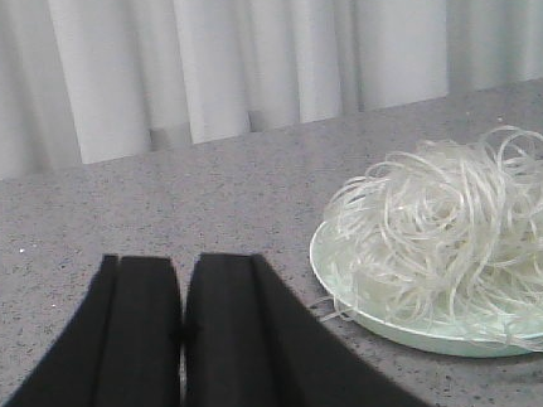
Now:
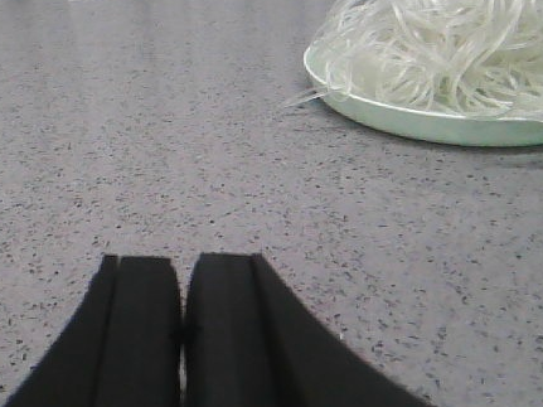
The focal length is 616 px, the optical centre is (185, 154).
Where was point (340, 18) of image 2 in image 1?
[340, 219]
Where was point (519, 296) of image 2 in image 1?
out of view
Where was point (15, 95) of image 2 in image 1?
[49, 309]
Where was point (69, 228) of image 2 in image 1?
out of view
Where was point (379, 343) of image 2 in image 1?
out of view
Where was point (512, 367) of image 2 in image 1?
out of view
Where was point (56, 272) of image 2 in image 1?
out of view
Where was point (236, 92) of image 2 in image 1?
hidden
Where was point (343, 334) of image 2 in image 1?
out of view
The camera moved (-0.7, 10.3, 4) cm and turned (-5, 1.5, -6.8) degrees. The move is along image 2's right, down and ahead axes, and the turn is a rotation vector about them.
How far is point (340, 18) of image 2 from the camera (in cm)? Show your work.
Same point in image 1: (340, 219)
Lens distortion: small
With the camera's turn undone = (340, 219) rotated by (5, -1.5, 6.8) degrees = (317, 182)
Parallax in y = 182 - 18 = 164 px
Pixels from centre = 182 - 154 = 28 px
Depth = (focal length * move down - pixels from centre * move ahead) / parallax = (616 * 10.3 - 28 * 4) / 164 = (6344.8 - 112) / 164 = 6232.8 / 164 = 38.0 cm
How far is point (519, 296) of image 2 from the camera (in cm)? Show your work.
Same point in image 1: out of view, so can't triangulate
Depth by eye: about 21.7 cm
